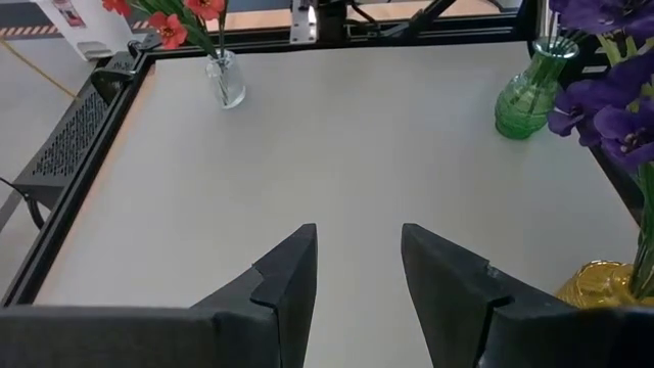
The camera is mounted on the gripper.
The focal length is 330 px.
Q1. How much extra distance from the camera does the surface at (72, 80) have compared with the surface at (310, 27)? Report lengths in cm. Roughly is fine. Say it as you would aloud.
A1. One hundred forty-one centimetres.

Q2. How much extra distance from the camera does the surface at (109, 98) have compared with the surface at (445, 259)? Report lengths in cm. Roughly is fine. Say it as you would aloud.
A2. Fifty-five centimetres.

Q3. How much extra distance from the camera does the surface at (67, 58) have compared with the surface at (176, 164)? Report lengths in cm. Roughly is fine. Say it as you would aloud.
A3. One hundred seventy-two centimetres.

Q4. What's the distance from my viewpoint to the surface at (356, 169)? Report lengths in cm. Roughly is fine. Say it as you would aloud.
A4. Forty-seven centimetres.

